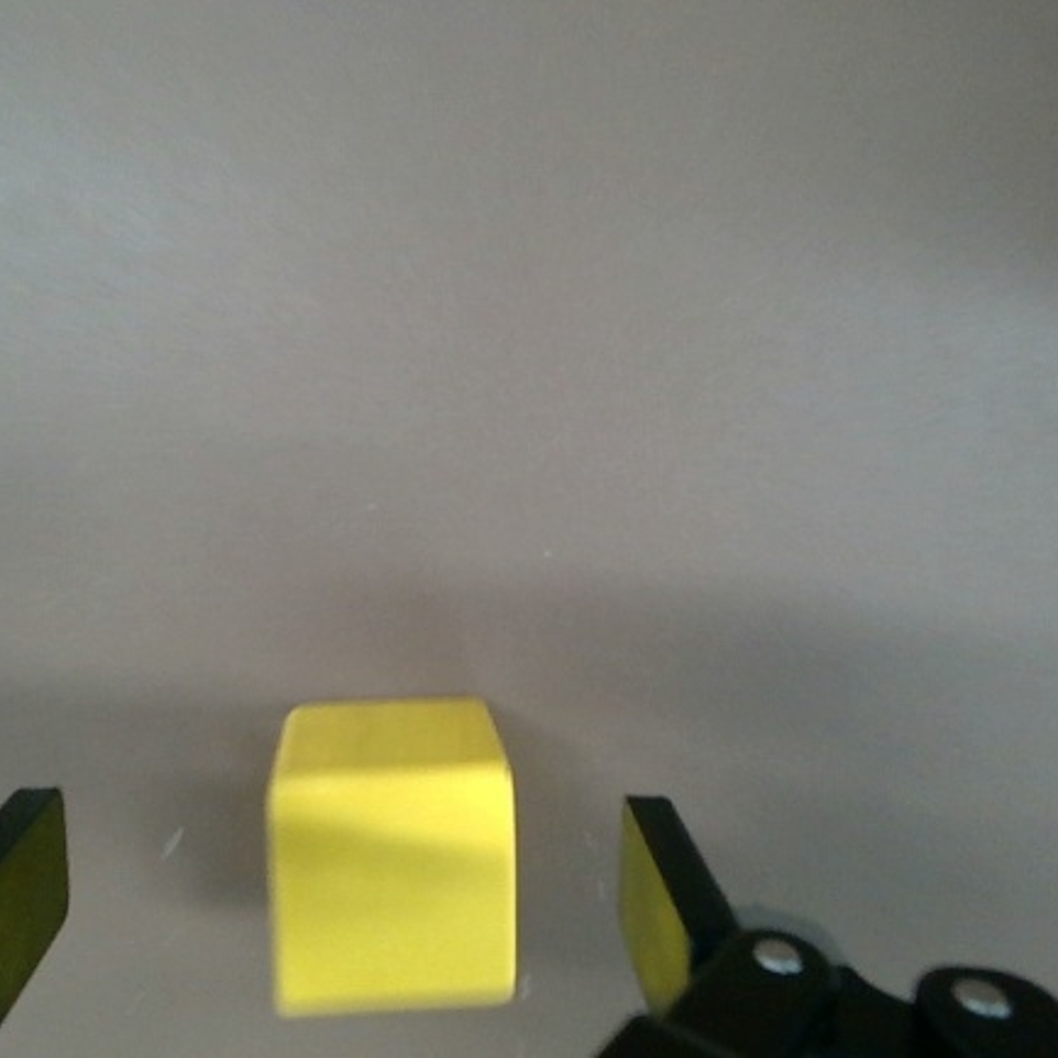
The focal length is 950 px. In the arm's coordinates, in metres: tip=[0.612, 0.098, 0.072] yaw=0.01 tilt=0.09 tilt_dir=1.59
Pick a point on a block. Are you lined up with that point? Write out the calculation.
Block: at (389, 851)
Where the gripper would land: (361, 756)
Error right in the picture ~ 0.006 m
Error up in the picture ~ -0.018 m
Picture right, in the arm's axes = (cos(yaw), sin(yaw)) = (cos(0.01), sin(0.01)) = (1.000, 0.010)
Picture up, in the arm's axes = (-sin(yaw), cos(yaw)) = (-0.010, 1.000)
Move = error right * picture right + error up * picture up = 0.006 * (1.000, 0.010) + (-0.018) * (-0.010, 1.000) = (0.006, -0.018) m
New position = tip + move = (0.612, 0.098) + (0.006, -0.018) = (0.618, 0.080) m
Length of the move = sqrt(0.006**2 + (-0.018)**2) = 0.019 m
Lined up (within 0.02 m)? 0.019 < 0.02, so yes
